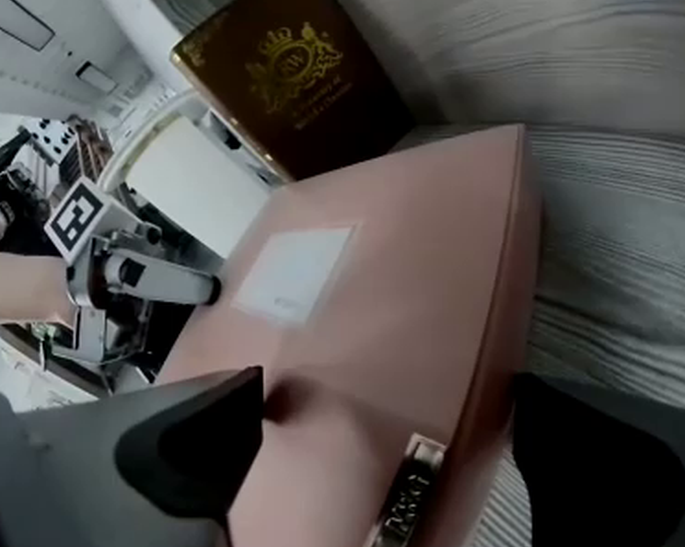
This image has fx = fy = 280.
Please report how much more distance separates the camera from the point at (240,175) than from the point at (378,288). [cm] Number only.
77.5
What is the depth value of the point at (253,13)? [cm] Number only.
18.9
Estimate how far from the lens the point at (245,17) is. [cm] Number only.
18.9
Work out whether the point at (418,400) or the point at (278,164) is the more distant one.
point at (278,164)
How far back from the lens is the point at (411,100)? [cm] Number only.
27.5
